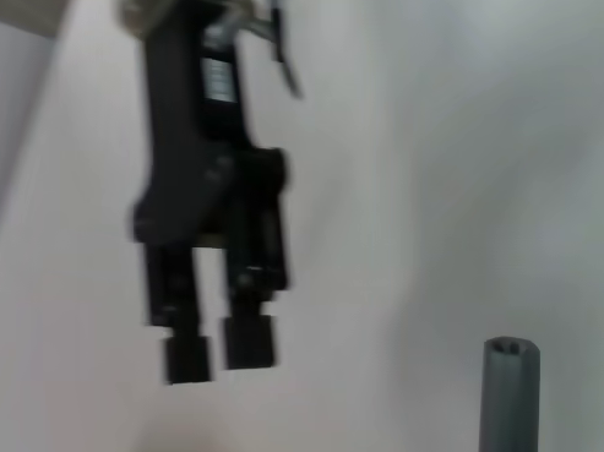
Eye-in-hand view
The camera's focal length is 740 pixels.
- Distance between pixel x=110, y=59 and pixel x=104, y=398 please
(Unit: meters) Number only.
= 0.242
- Would you say pixel x=110, y=59 or pixel x=200, y=363 is farther from the camera?
= pixel x=110, y=59
- Is pixel x=473, y=192 nearer the camera than pixel x=305, y=223 is? Write 1 for yes and 0 for no.
= 1
- Distance of pixel x=396, y=105 from the lens? (Unit: meters) Number only.
= 0.377
